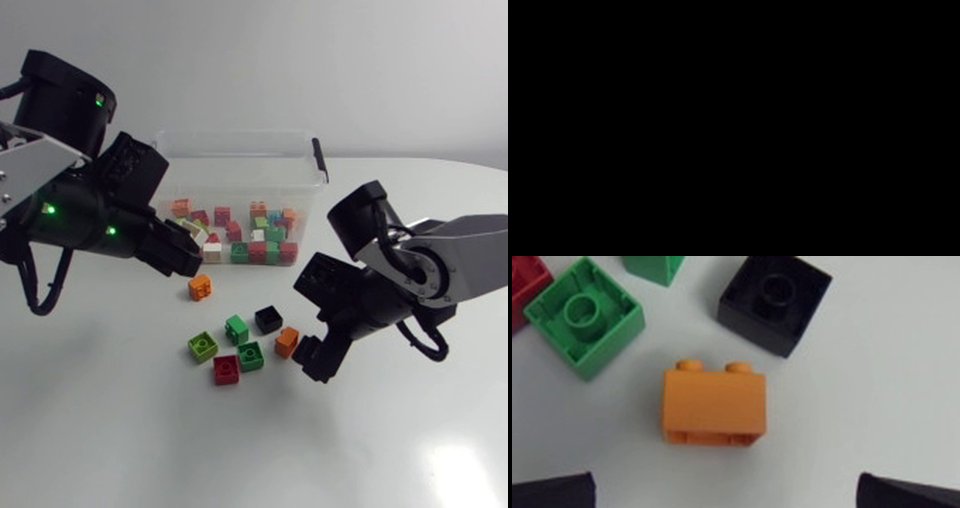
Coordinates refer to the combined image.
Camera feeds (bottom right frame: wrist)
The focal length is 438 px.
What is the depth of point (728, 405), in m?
0.131
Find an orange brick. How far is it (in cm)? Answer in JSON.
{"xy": [712, 405], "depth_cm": 13.1}
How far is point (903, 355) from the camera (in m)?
0.177
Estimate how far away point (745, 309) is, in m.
0.165
